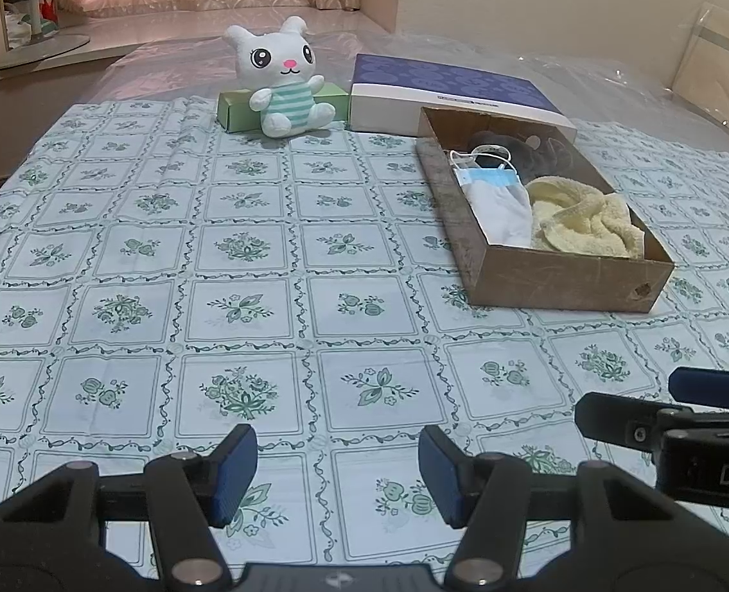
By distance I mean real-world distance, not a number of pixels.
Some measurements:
How long would a straight line from point 133,5 to point 507,366 be? 222.7 cm
Are the camera and the green box separated by more than 40 cm? Yes or no? (Use "absent" if it's out of view.) Yes
Which has the larger depth value, point 245,415 or point 478,291? Point 478,291
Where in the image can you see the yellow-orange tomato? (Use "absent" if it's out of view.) absent
cloth-covered bed visible? Yes or no? Yes
